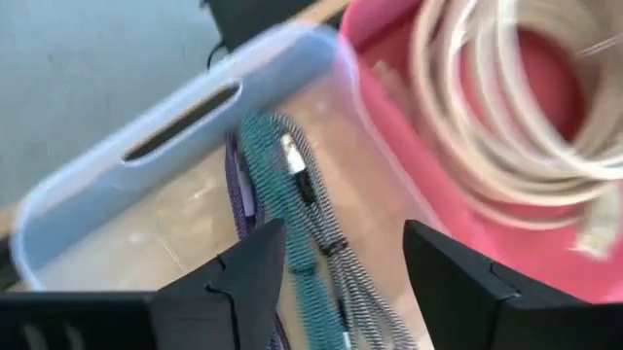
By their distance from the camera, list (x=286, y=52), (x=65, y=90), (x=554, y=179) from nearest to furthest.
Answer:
(x=286, y=52) → (x=554, y=179) → (x=65, y=90)

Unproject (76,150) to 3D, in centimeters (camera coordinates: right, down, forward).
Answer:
(-73.6, -8.7, 96.4)

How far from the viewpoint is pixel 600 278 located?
218 millimetres

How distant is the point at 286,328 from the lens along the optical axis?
178 mm

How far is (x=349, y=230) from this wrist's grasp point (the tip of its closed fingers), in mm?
89

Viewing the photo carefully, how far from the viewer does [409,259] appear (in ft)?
0.326

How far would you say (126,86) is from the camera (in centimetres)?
98.4

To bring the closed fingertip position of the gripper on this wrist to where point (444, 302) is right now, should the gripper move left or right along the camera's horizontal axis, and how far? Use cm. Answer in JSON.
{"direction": "right", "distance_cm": 2.2}

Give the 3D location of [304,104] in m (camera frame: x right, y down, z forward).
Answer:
(-0.006, -0.044, 0.189)

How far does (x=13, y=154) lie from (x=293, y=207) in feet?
3.899

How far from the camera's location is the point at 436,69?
6.09 inches

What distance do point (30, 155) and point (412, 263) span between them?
123.8 cm

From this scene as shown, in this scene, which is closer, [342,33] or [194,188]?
[342,33]

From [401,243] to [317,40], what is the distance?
135 mm

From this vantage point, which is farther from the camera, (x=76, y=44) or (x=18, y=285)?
(x=76, y=44)

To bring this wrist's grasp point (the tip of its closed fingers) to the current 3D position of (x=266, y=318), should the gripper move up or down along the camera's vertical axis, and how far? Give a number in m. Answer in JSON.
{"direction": "down", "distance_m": 0.018}

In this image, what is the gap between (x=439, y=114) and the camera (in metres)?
0.151

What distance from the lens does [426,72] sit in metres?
0.154

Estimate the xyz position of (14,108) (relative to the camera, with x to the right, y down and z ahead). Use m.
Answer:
(-0.910, -0.212, 0.945)

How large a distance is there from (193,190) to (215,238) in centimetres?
3.2

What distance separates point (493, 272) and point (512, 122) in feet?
0.330

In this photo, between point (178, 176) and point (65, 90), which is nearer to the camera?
point (178, 176)

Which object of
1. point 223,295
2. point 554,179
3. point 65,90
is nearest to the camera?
point 223,295

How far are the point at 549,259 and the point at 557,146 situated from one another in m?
0.114

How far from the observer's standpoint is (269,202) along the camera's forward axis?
0.165 m

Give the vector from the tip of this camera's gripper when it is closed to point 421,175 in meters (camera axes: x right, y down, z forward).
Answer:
(0.040, -0.020, 0.040)

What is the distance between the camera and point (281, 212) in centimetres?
16.8
